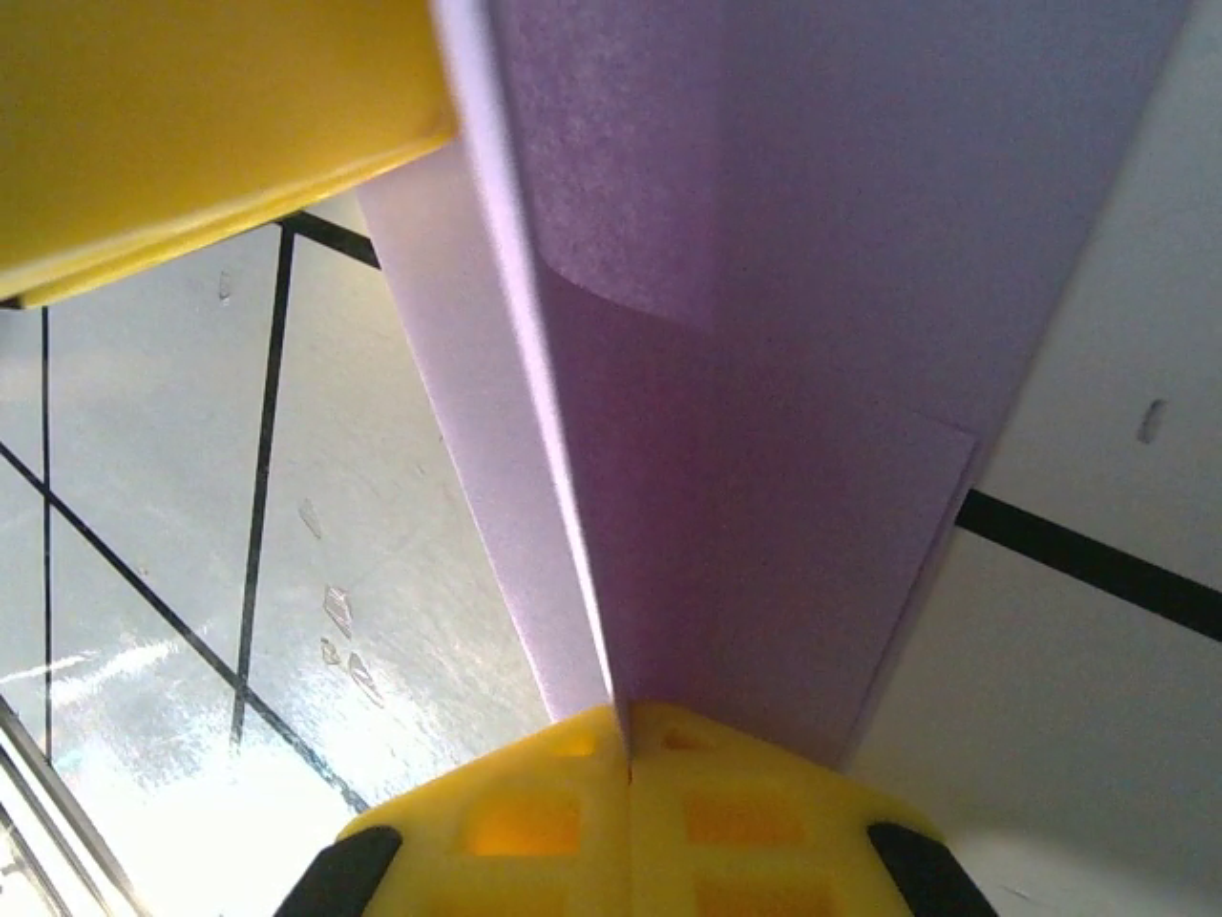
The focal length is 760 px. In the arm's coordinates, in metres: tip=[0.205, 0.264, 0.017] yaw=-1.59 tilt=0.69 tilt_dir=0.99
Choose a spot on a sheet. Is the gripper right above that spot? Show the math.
Sheet: at (764, 287)
Spot straight below the gripper: (660, 721)
Gap right in the picture ~ 0.017 m
Gap up in the picture ~ 0.054 m
Picture right, in the arm's axes = (cos(yaw), sin(yaw)) = (cos(-1.59), sin(-1.59)) = (-0.019, -1.000)
Picture up, in the arm's axes = (-sin(yaw), cos(yaw)) = (1.000, -0.019)
Move = gap right * picture right + gap up * picture up = 0.017 * (-0.019, -1.000) + 0.054 * (1.000, -0.019) = (0.054, -0.018) m
New position = tip + move = (0.205, 0.264) + (0.054, -0.018) = (0.259, 0.246) m
Distance to move = sqrt(0.054**2 + (-0.018)**2) = 0.057 m
Lined up (within 0.02 m)? 0.057 >= 0.02, so no
